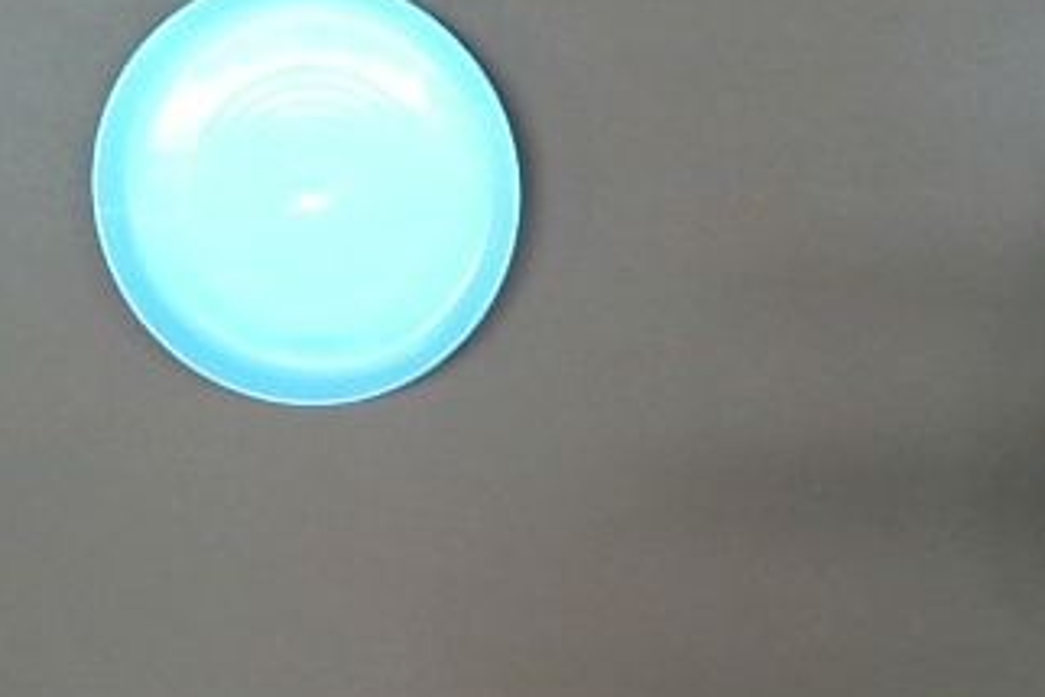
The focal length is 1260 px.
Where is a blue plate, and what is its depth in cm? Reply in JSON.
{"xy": [306, 163], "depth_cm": 55.5}
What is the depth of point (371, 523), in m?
0.589
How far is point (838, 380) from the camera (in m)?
0.573
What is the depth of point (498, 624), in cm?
59.7
